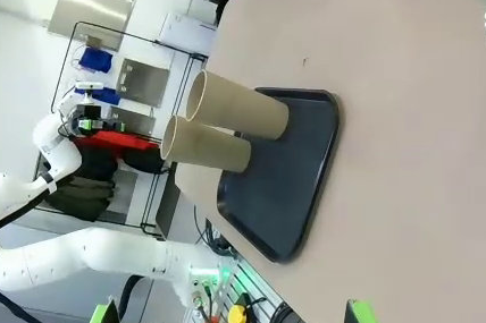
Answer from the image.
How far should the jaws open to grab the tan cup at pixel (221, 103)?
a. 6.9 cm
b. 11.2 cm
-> a
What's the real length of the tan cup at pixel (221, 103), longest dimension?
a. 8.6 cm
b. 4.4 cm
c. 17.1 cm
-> c
